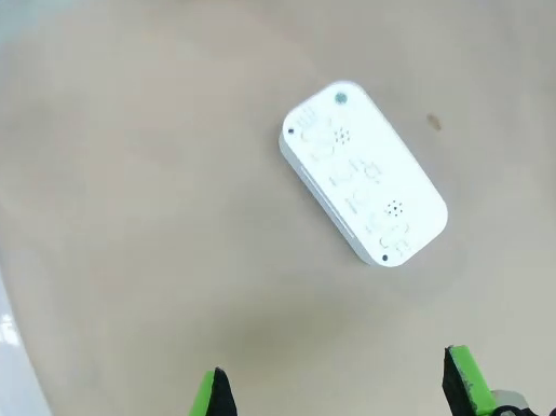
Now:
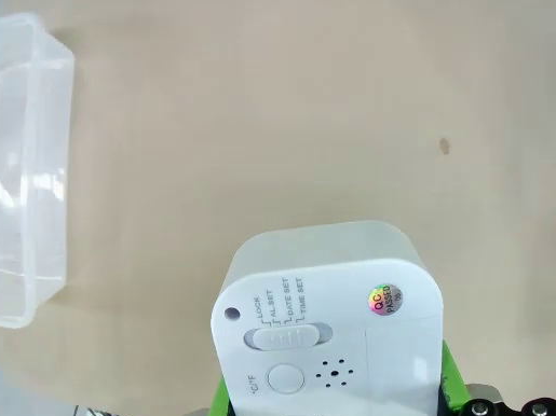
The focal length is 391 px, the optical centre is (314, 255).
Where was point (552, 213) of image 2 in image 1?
out of view
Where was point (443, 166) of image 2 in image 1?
[440, 145]
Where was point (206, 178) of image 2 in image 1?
[177, 264]
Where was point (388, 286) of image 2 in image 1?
moved
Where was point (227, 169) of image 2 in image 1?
[198, 245]
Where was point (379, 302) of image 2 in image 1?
moved
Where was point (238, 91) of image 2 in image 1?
[175, 146]
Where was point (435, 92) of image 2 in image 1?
[399, 67]
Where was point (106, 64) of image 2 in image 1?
[12, 173]
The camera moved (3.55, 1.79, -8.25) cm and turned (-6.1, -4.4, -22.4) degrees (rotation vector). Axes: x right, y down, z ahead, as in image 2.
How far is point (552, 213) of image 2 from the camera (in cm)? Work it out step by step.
In image 1: out of view, so can't triangulate
Depth ≈ 39.4 cm
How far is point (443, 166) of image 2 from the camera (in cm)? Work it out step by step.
In image 1: (440, 145)
Lens distortion: too large to triangulate
Depth ≈ 38.6 cm
